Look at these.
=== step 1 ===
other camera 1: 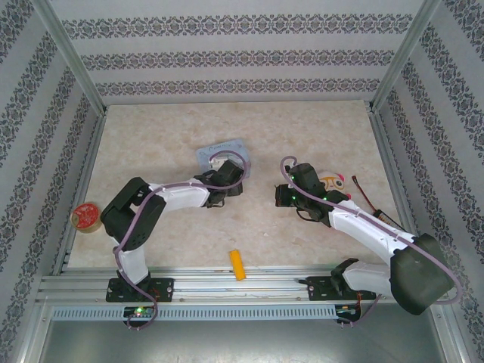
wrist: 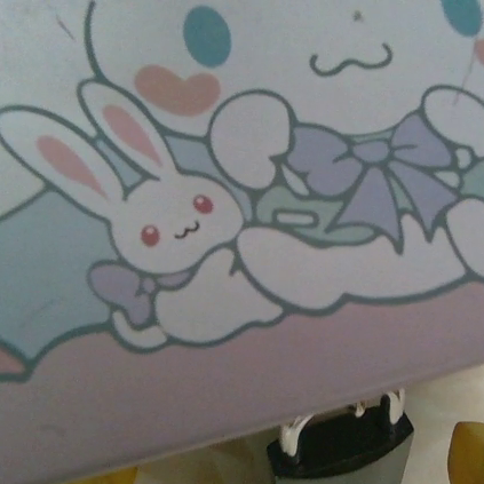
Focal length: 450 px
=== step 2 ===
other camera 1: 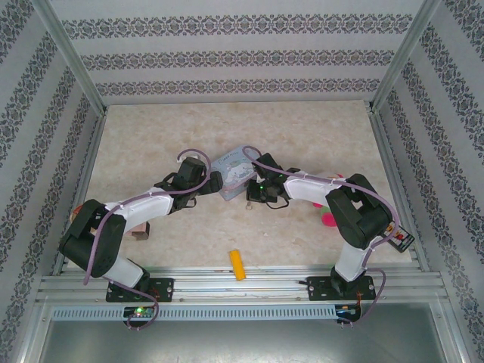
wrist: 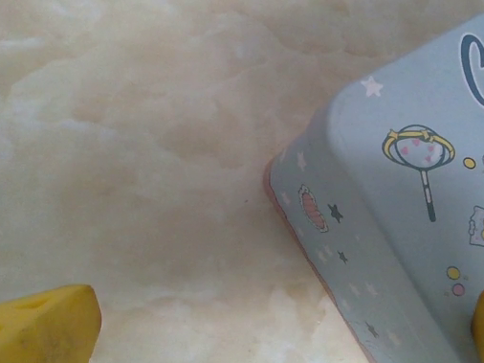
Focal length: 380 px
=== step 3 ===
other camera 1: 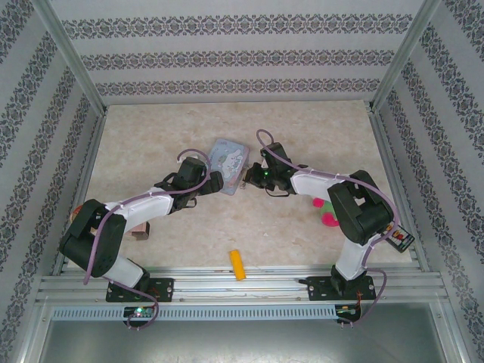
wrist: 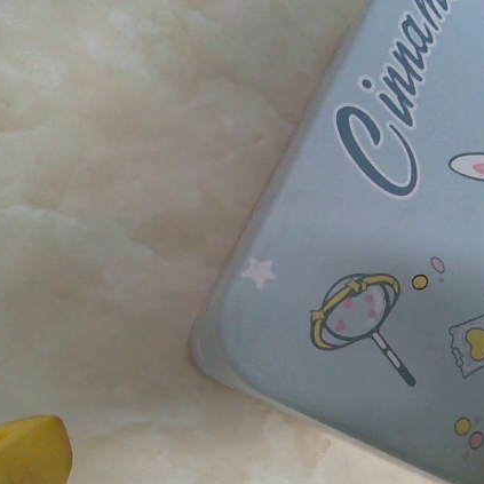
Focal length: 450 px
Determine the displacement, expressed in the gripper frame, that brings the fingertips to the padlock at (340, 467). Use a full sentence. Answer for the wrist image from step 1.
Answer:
Reaching the padlock at (340, 467) means the fingers travel 1.0 cm to the right, 0.3 cm down and 0.4 cm back.
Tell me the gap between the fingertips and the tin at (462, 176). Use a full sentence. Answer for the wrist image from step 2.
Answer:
Measured from the fingertips, the tin at (462, 176) is 5.8 cm away.
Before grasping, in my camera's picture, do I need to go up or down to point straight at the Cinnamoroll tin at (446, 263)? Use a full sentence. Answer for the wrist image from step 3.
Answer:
In image space, the end effector points at the Cinnamoroll tin at (446, 263) after moving up.
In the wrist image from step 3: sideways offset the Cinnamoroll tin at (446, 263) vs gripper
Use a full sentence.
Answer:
Laterally, the Cinnamoroll tin at (446, 263) lies away from the gripper tips by 3.3 cm to the right.
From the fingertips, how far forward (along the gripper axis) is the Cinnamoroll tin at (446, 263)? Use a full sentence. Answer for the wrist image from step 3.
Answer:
In the gripper's forward direction, the gap from the tips to the Cinnamoroll tin at (446, 263) measures 2.0 cm.
